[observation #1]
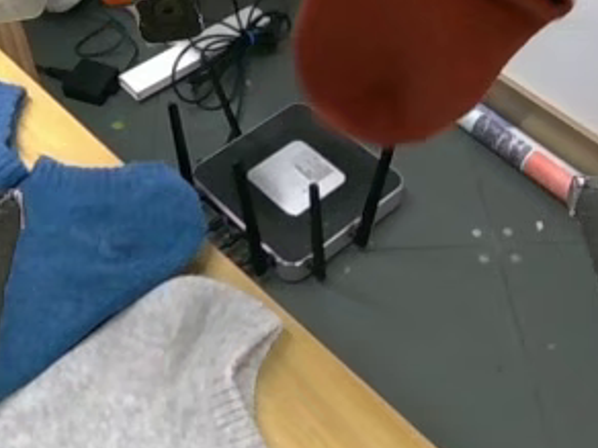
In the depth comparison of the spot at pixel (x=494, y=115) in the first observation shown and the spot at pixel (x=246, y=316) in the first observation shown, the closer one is the spot at pixel (x=246, y=316) in the first observation shown.
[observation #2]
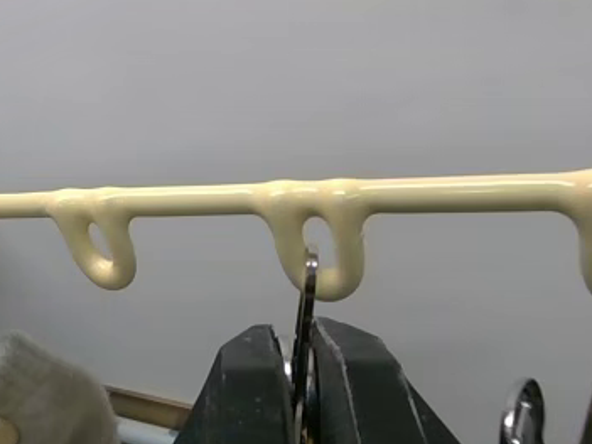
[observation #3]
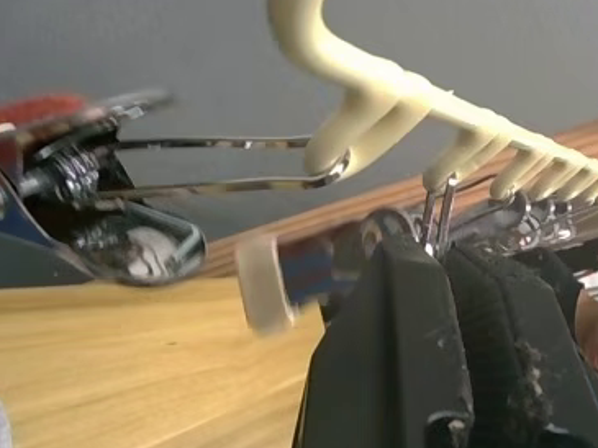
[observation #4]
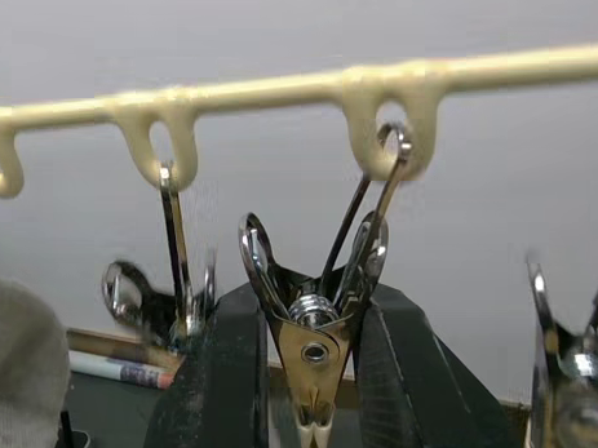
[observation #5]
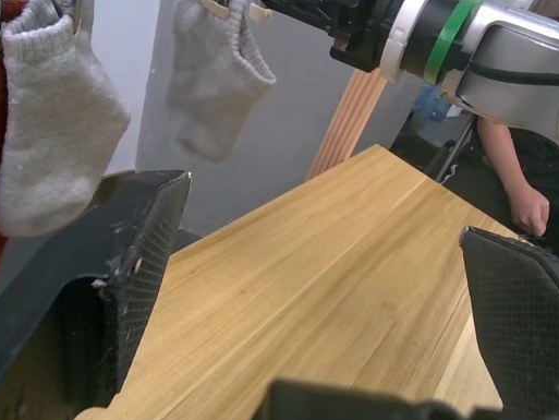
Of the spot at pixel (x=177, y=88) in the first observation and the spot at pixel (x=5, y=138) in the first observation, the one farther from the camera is the spot at pixel (x=177, y=88) in the first observation.
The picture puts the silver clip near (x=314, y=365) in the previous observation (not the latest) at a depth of 9.3 cm.
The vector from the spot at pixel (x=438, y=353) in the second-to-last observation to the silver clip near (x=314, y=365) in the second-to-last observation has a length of 2.6 cm.
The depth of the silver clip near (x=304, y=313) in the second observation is 10.5 cm.
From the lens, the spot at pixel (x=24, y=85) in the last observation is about 18.0 cm away.
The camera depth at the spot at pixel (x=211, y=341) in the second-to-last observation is 7.6 cm.
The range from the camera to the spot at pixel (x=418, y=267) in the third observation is 7.7 cm.
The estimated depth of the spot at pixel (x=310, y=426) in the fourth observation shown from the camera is 9.9 cm.
